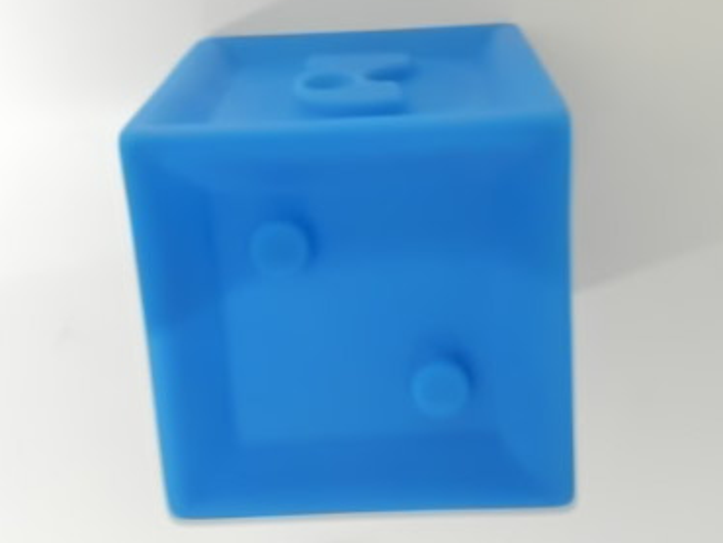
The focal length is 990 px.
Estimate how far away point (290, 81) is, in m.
0.14
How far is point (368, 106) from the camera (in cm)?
12.4
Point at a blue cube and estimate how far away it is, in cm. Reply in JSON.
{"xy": [352, 196], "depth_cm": 11.5}
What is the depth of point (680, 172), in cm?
16.7
